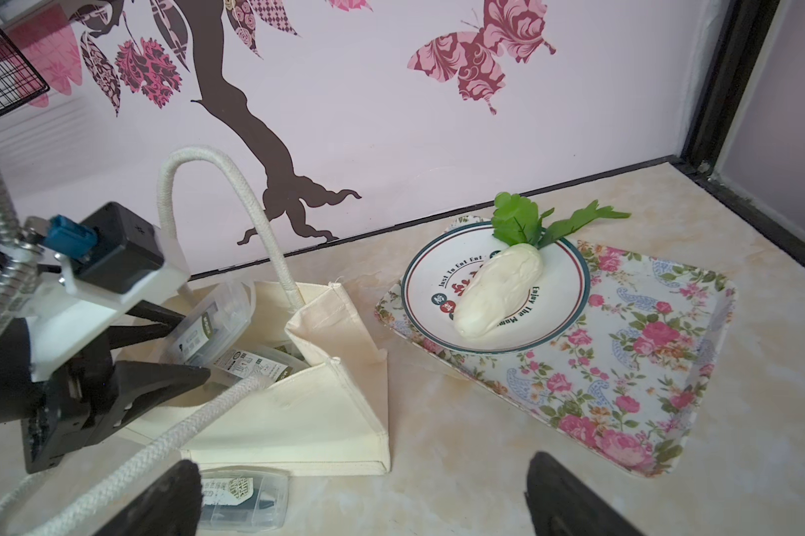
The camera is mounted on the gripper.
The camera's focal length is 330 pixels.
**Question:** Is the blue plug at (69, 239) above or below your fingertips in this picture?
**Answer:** above

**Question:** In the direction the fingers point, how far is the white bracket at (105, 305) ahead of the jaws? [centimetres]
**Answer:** about 8.6 cm

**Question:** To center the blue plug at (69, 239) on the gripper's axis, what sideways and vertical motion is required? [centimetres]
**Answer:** 13.6 cm to the left, 3.8 cm up

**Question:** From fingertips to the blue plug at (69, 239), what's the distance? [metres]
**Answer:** about 0.163 m

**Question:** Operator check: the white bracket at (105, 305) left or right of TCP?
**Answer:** left

